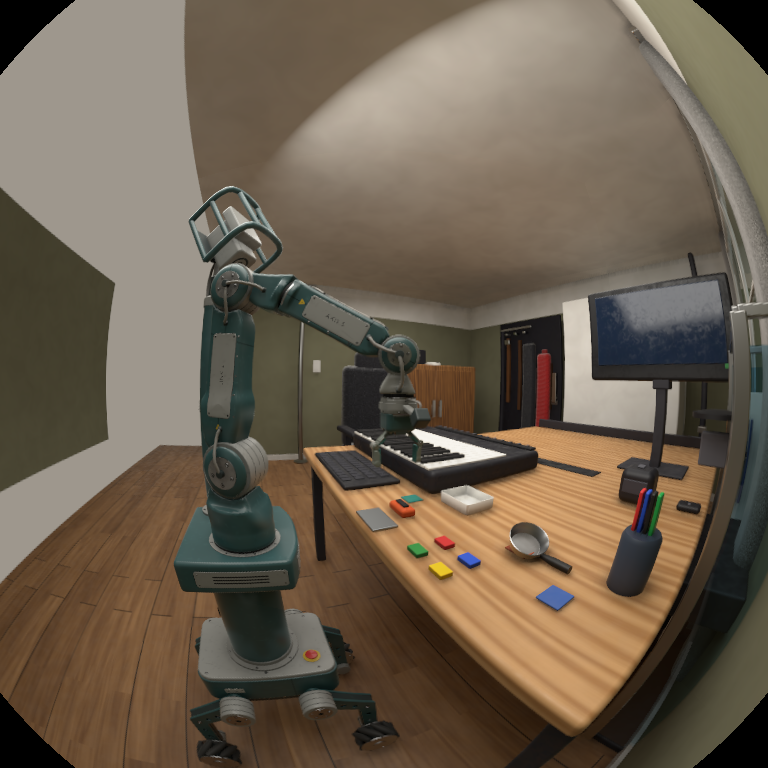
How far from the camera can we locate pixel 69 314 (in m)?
2.487

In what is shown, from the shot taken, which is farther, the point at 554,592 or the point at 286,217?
the point at 286,217

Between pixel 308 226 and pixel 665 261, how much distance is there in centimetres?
399.4

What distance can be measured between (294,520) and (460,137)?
9.973 feet

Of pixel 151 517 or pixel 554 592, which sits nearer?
pixel 554 592

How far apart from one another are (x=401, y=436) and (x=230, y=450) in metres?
1.155

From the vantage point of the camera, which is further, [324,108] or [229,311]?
[324,108]

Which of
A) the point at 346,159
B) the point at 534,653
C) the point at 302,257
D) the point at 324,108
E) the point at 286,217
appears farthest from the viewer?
the point at 302,257

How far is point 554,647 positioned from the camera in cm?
28.1

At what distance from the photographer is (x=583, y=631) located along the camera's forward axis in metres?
0.295

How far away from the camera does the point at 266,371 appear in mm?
4034

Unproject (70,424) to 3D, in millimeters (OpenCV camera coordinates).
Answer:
(-4675, 604, 2615)

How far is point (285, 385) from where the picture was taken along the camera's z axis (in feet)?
13.629

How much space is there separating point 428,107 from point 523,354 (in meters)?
3.613

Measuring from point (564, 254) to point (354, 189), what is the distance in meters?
2.365

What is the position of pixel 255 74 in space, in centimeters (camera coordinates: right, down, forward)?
(-61.4, -147.9, 75.9)

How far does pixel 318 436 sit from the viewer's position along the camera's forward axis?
4.369 metres

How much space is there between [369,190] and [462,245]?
1.310m

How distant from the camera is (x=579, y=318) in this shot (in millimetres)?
2813

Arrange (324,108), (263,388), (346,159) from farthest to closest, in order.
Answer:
(263,388)
(346,159)
(324,108)

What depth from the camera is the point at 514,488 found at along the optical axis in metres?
1.054

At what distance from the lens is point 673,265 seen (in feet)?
6.659

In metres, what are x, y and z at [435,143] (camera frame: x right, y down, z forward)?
(0.314, -1.467, 1.377)
